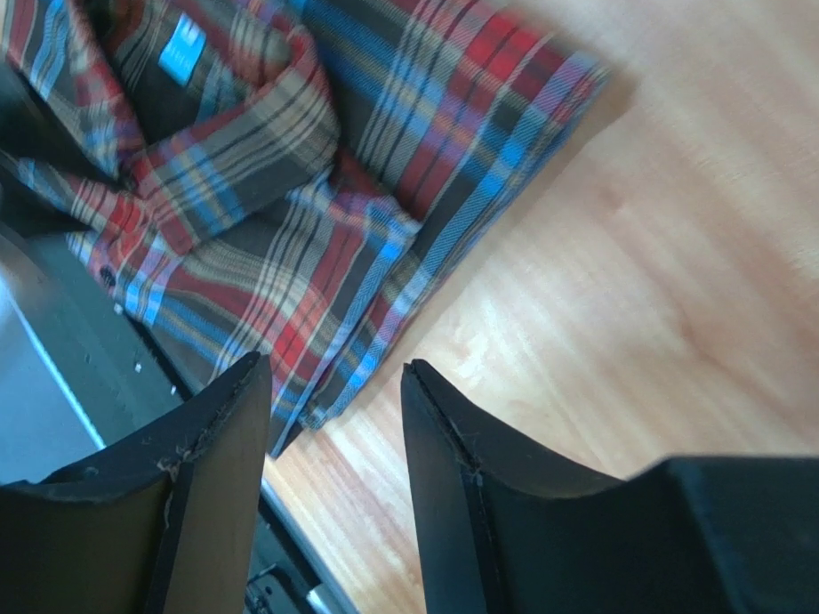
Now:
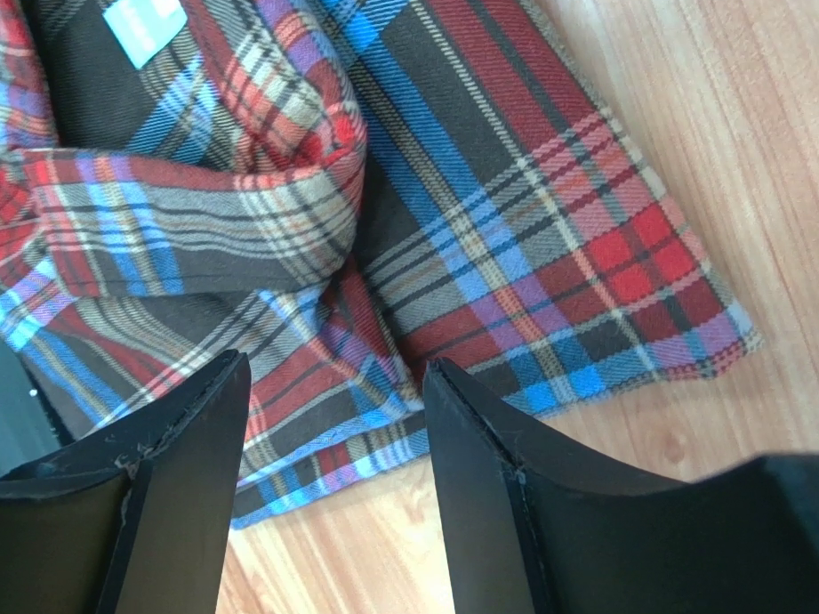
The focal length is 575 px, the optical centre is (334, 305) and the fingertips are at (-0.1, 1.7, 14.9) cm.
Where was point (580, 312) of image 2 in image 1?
[485, 101]
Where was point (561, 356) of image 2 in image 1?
[490, 142]
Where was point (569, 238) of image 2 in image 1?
[456, 53]
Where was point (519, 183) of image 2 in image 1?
[415, 35]
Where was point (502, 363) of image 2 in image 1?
[460, 175]
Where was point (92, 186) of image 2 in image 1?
[173, 160]
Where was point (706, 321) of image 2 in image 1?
[559, 70]
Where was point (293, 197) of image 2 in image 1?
[281, 94]
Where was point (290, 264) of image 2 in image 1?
[300, 153]
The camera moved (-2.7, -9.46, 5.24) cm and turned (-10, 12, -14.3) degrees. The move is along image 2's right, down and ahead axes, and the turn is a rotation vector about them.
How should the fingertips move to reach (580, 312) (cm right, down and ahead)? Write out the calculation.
Same point in image 1: (485, 101)
Lens distortion: small
With the camera's turn undone = (485, 101) rotated by (10, -12, 14.3) degrees = (428, 23)
Disparity in y = 23 − 312 = -289 px
Pixels from centre = 23 − 305 = -282 px
Depth = (focal length × move down − pixels from centre × move ahead) / disparity = (575 × (-9.46) − (-282) × 5.24) / (-289) = (-5439.5 − (-1477.68)) / (-289) = -3961.82 / (-289) = 13.7 cm
Right of the camera = (x − centre x) × depth / focal length = (580 − 334) × 13.7 / 575 = 5.9 cm
Down from the camera = (y − centre y) × depth / focal length = (312 − 305) × 13.7 / 575 = 0.2 cm
Offset = (right, down, depth) − fingertips = (5.9, 0.2, 13.7) − (-0.1, 1.7, 14.9) = (6.0, -1.5, -1.2) cm
Between the fingers? no
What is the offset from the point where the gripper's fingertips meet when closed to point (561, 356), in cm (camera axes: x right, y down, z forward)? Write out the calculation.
Same point in image 1: (490, 142)
Lens distortion: small
With the camera's turn undone = (490, 142) rotated by (10, -12, 14.3) degrees = (421, 68)
Disparity in y = 68 − 356 = -288 px
Pixels from centre = 68 − 305 = -237 px
Depth = (focal length × move down − pixels from centre × move ahead) / disparity = (575 × (-9.46) − (-237) × 5.24) / (-288) = (-5439.5 − (-1241.88)) / (-288) = -4197.62 / (-288) = 14.6 cm
Right of the camera = (x − centre x) × depth / focal length = (561 − 334) × 14.6 / 575 = 5.8 cm
Down from the camera = (y − centre y) × depth / focal length = (356 − 305) × 14.6 / 575 = 1.3 cm
Offset = (right, down, depth) − fingertips = (5.8, 1.3, 14.6) − (-0.1, 1.7, 14.9) = (5.9, -0.4, -0.3) cm
Between the fingers? no
